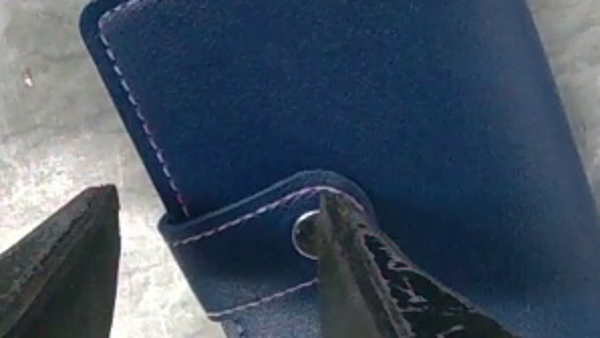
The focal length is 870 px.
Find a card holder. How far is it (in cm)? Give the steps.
Position in the image: (323, 61)
Edges: (176, 258), (561, 103)
Size in pixels = √((561 − 176)² + (258 − 103)²) = 415 px
Physical size ≈ 7.7 cm
Distance = focal length × physical size ÷ size in pixels = 870 × 7.7 ÷ 415 = 16.1 cm
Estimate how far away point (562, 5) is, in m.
0.17
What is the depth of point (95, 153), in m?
0.18
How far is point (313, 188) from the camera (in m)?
0.15
